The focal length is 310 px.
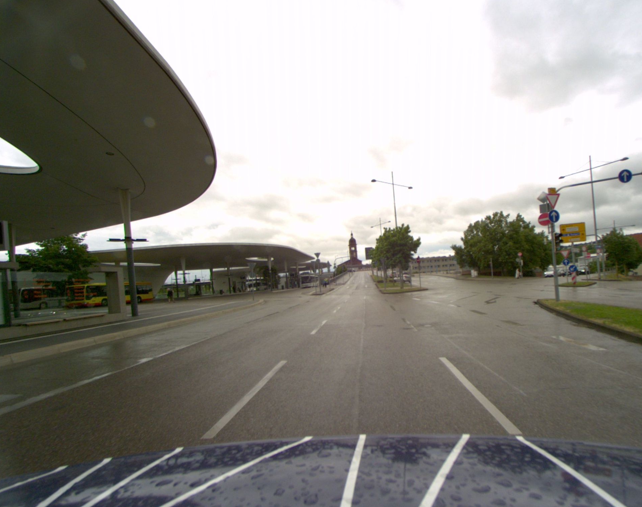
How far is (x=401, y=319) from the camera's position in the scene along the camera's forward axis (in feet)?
38.6

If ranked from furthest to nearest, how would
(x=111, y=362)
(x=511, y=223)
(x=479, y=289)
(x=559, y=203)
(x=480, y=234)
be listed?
1. (x=480, y=234)
2. (x=511, y=223)
3. (x=479, y=289)
4. (x=559, y=203)
5. (x=111, y=362)

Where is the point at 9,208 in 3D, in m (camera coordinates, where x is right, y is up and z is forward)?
(-18.22, 2.49, 21.36)

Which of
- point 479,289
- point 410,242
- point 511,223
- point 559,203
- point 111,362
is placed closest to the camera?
point 111,362

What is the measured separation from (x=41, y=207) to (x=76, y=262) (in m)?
25.6

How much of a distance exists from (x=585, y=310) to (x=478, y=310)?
3939 mm

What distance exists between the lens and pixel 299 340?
8807 mm

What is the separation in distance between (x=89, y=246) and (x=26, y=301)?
37484 mm

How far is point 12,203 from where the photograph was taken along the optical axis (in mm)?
20306

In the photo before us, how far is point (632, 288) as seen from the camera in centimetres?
1822

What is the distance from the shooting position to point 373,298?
2420cm

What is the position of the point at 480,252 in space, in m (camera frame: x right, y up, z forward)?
(30.28, 0.23, 54.28)

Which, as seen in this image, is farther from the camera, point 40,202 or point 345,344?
point 40,202

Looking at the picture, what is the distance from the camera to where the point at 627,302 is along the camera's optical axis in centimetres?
1199

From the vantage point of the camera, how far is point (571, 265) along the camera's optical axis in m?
23.0

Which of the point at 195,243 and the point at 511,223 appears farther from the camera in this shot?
the point at 511,223

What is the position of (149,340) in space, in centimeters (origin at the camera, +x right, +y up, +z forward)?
(-541, -285, 1050)

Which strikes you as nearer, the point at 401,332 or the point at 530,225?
the point at 401,332

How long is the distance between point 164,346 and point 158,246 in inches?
1589

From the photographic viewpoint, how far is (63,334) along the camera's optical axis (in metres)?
12.8

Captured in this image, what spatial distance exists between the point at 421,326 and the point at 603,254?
33310 millimetres

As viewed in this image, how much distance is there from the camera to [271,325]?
12288mm

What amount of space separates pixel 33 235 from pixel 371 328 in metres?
32.5
